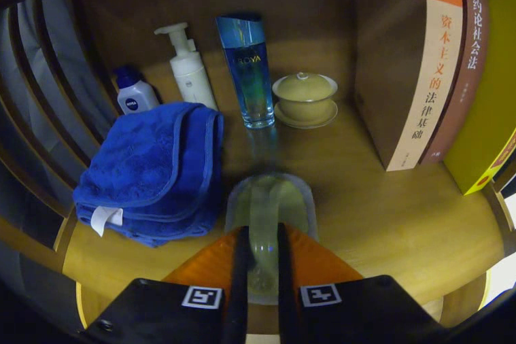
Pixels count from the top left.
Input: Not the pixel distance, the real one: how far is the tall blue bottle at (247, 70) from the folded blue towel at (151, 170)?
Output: 16.6 centimeters
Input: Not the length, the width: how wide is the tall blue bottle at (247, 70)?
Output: 4.5 centimeters
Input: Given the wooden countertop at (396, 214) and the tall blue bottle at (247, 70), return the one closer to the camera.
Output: the wooden countertop
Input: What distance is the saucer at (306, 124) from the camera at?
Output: 28.6 centimeters
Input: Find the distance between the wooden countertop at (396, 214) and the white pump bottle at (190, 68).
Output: 32.5 centimeters
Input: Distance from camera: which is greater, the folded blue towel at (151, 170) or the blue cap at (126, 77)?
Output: the blue cap
